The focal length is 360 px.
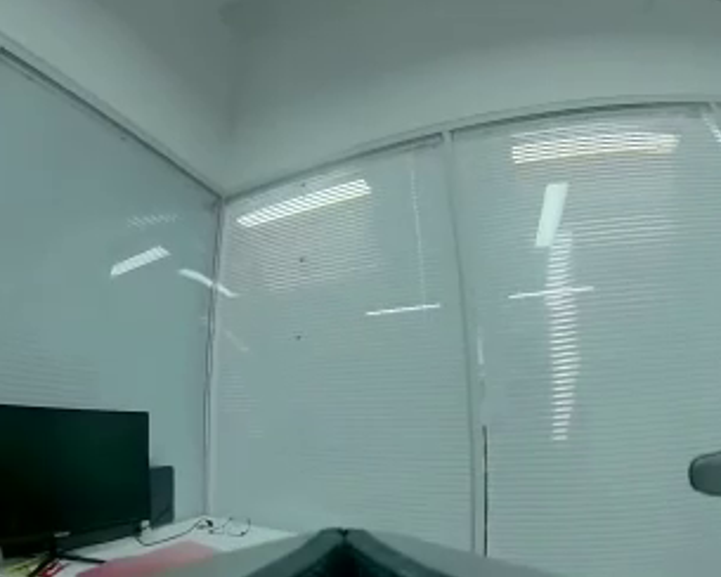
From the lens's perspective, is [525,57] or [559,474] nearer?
[559,474]

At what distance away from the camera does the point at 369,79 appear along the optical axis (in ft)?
6.080

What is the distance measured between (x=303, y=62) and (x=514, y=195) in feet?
5.165

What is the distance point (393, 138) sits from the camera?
5.347 feet

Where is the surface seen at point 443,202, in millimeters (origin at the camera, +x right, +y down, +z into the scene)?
(335, -354, 1458)

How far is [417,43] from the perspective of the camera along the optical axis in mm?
1834

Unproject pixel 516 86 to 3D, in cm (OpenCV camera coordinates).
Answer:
(71.8, -95.0, 154.6)

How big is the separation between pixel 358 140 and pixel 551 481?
1652mm

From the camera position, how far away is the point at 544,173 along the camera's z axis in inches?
53.10

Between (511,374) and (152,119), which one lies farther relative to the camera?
(152,119)

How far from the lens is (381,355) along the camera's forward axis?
1324 millimetres

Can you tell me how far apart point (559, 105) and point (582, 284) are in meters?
0.797

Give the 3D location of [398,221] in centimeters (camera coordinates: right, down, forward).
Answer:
(15.7, -28.1, 149.7)

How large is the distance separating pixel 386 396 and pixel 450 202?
80.8cm

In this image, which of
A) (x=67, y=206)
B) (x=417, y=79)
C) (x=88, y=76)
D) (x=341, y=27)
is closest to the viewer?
(x=67, y=206)

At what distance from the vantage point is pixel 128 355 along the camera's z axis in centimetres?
119.2

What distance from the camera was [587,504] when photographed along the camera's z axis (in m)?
0.924

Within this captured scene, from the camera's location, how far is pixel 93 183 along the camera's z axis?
1179 mm

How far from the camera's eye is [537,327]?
1.176m

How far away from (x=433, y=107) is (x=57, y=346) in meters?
1.827

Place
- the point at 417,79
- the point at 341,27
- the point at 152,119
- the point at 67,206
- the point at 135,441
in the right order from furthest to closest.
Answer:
the point at 341,27 → the point at 417,79 → the point at 152,119 → the point at 67,206 → the point at 135,441

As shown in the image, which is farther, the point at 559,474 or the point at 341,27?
the point at 341,27

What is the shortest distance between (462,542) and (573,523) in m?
0.378
